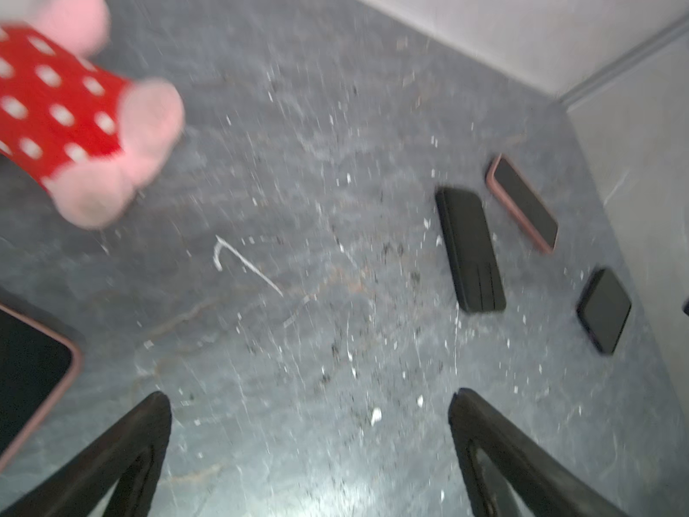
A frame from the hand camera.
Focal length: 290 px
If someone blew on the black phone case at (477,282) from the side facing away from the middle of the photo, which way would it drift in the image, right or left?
Left
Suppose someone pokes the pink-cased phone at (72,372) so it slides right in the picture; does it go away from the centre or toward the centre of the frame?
Toward the centre
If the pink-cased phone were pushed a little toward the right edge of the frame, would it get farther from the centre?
No
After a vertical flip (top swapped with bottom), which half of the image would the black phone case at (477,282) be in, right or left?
Right
